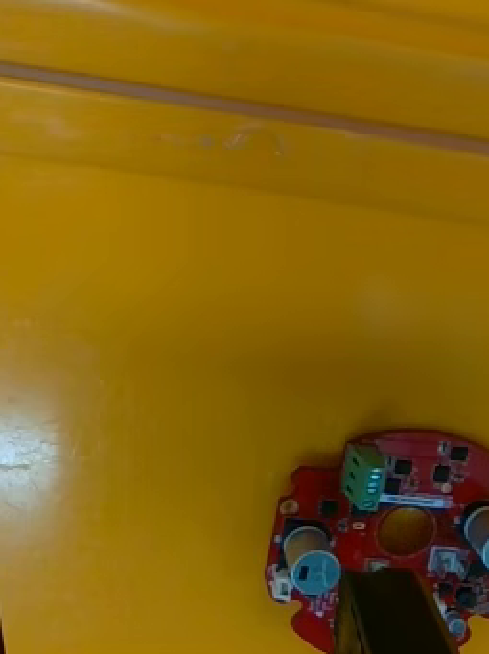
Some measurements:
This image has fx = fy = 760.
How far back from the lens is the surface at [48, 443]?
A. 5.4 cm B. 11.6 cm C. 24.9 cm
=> C
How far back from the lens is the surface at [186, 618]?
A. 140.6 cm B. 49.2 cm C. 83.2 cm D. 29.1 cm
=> D
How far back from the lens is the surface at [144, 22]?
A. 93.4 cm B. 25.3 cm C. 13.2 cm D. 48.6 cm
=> C
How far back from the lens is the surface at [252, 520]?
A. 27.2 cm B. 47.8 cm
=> A
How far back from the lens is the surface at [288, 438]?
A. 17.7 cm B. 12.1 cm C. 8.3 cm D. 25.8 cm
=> D
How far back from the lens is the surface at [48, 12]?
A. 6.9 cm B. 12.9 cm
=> B
